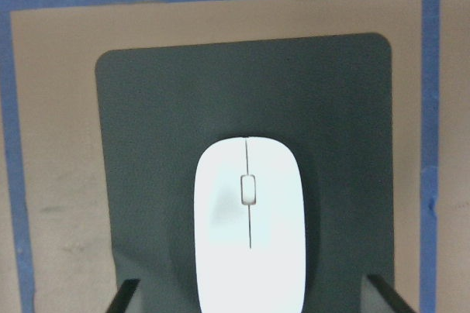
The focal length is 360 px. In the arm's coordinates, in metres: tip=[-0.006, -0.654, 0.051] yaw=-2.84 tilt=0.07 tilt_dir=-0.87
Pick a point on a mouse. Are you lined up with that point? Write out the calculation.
Mouse: pixel (250, 240)
Where the gripper would land: (248, 265)
Error right in the picture ≈ 0.001 m
Error up in the picture ≈ 0.013 m
Picture right, in the arm's axes = (cos(yaw), sin(yaw)) = (cos(-2.84), sin(-2.84)) = (-0.955, -0.297)
Picture up, in the arm's axes = (-sin(yaw), cos(yaw)) = (0.297, -0.955)
Move = error right * picture right + error up * picture up = 0.001 * (-0.955, -0.297) + 0.013 * (0.297, -0.955) = (0.003, -0.013) m
New position = tip + move = (-0.006, -0.654) + (0.003, -0.013) = (-0.003, -0.667) m
Length of the move = sqrt(0.003^2 + (-0.013)^2) = 0.013 m
Lined up (within 0.02 m)? 0.013 < 0.02, so yes
